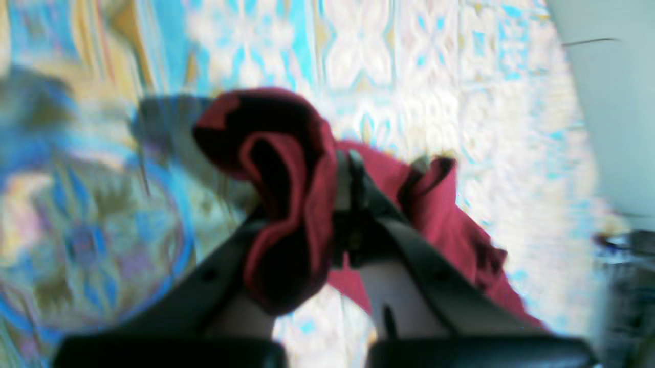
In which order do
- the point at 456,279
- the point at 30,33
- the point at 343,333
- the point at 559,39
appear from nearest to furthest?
the point at 456,279
the point at 30,33
the point at 343,333
the point at 559,39

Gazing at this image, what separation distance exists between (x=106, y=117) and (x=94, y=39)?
3.4cm

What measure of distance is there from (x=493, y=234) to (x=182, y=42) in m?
0.385

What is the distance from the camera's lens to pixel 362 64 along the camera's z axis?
0.207 m

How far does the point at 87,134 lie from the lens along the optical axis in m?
0.122

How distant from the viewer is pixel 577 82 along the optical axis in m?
0.475

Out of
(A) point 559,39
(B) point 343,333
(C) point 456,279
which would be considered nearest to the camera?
(C) point 456,279

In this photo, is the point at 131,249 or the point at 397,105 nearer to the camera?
the point at 131,249

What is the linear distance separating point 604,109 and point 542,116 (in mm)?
187

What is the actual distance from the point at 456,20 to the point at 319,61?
0.567 ft

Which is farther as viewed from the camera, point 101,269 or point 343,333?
point 343,333

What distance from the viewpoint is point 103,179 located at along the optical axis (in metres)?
0.126

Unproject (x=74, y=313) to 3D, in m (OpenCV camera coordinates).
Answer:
(-0.117, 0.058, 0.124)

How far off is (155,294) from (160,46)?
124 mm

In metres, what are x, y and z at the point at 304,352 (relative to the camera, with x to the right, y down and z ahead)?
(-0.020, 0.122, 0.203)

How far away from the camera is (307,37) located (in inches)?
7.03

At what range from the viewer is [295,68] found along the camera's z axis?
0.578 ft

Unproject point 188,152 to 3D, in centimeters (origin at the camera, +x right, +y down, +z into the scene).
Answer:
(-7.6, -1.8, 14.5)

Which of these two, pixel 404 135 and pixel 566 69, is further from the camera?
pixel 566 69

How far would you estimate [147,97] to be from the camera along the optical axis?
0.133 meters

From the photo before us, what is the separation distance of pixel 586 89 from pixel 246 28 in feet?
1.947

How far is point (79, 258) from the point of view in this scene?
0.406 ft

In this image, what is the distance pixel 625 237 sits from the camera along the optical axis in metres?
0.726
